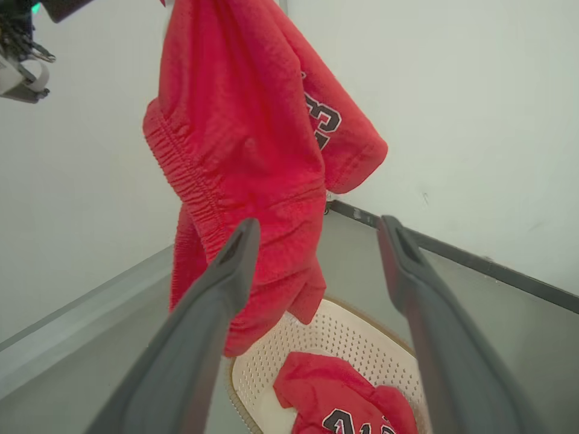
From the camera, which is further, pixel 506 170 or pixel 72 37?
pixel 506 170

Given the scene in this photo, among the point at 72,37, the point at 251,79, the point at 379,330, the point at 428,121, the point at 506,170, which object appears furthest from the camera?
the point at 428,121

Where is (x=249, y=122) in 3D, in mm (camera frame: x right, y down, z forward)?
(-24, -57, 186)

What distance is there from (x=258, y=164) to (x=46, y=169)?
606mm

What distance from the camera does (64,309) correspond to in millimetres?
690

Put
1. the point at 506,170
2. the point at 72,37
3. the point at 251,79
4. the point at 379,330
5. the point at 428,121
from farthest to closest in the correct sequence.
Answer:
the point at 428,121 → the point at 506,170 → the point at 72,37 → the point at 379,330 → the point at 251,79

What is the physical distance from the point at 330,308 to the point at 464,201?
1.516ft

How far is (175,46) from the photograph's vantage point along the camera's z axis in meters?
0.162

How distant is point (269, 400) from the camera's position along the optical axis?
53.3 cm

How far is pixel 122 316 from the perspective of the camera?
74.3 centimetres

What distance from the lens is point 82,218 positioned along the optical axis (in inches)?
26.21

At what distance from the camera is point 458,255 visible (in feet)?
2.579

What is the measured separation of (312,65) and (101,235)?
703 millimetres

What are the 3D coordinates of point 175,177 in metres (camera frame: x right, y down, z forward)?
(-0.066, -0.023, 0.179)

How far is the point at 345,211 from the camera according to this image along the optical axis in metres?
1.013

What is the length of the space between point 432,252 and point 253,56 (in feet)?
2.690

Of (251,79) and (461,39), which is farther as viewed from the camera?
(461,39)

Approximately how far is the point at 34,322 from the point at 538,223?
45.41 inches

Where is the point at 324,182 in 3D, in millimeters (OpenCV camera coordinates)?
(25, -24, 205)

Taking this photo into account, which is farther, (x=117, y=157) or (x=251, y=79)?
(x=117, y=157)

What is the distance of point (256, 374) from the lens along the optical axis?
0.507 meters

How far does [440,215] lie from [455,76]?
13.22 inches

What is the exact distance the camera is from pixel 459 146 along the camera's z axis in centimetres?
68.4
